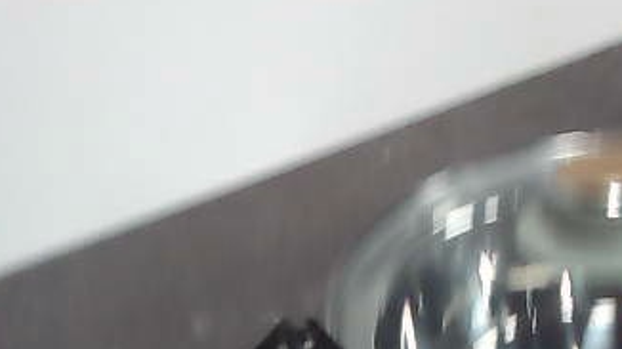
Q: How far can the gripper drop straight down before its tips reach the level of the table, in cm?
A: To bring its tips level with the table, the hand must descend 28.1 centimetres.
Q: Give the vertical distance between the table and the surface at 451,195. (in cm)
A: The surface at 451,195 is 14.0 centimetres above the table.
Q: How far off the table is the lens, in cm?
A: The camera is 36.6 centimetres above the table.
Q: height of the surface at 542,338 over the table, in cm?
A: The surface at 542,338 is 6.2 centimetres above the table.
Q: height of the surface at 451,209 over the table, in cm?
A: Measured up from the table, the surface at 451,209 is at 13.6 centimetres.
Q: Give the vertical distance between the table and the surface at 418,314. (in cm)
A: Relative to the table, the height of the surface at 418,314 is 10.7 centimetres.
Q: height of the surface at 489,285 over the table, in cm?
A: The surface at 489,285 is 9.6 centimetres above the table.
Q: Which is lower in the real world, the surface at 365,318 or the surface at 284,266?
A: Of the surface at 365,318 and the surface at 284,266, the surface at 284,266 is lower.
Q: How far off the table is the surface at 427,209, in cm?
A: Measured up from the table, the surface at 427,209 is at 13.9 centimetres.
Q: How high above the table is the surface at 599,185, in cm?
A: Relative to the table, the height of the surface at 599,185 is 19.2 centimetres.
